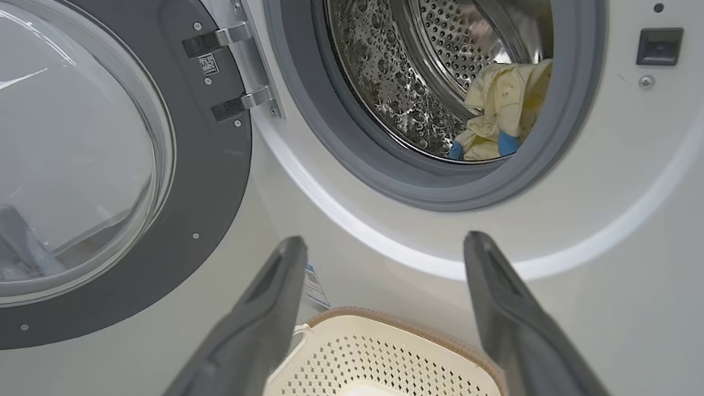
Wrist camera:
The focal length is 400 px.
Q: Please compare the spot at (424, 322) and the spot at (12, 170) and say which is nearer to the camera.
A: spot at (12, 170)
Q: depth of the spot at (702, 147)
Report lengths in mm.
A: 210
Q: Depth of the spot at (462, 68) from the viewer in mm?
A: 589
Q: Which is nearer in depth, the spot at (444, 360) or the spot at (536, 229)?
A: spot at (536, 229)
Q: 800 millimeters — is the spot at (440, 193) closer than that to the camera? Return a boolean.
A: True
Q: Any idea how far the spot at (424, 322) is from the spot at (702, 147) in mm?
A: 387
